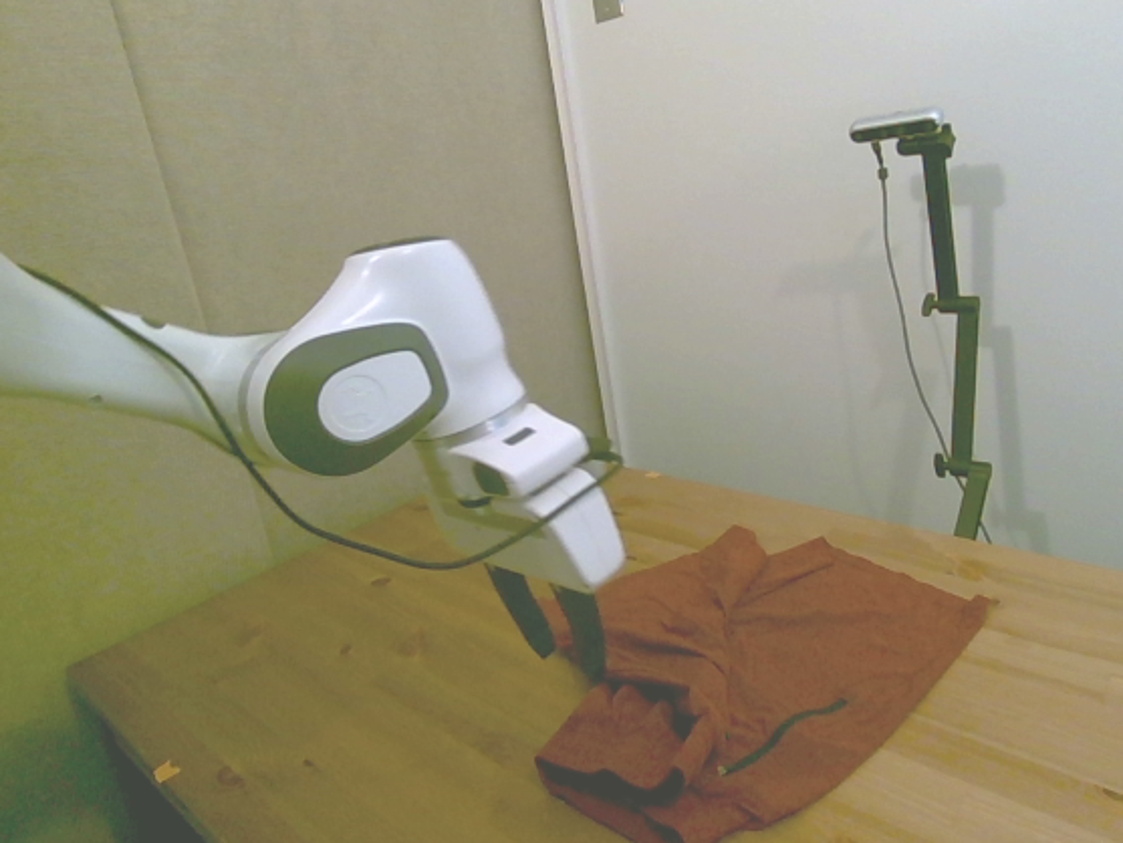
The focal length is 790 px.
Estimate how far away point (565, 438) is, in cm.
52.2
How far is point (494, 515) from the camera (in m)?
0.57
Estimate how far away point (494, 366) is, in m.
0.54
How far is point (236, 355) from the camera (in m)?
0.52
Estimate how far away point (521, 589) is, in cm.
62.3
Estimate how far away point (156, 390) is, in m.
0.50
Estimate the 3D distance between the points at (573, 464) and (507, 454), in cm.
4.4
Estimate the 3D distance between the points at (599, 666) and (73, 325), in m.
0.41
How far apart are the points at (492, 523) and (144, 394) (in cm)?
24.0
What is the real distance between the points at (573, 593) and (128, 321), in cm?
33.8
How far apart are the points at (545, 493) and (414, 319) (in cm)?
13.8
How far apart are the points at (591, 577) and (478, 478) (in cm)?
9.9
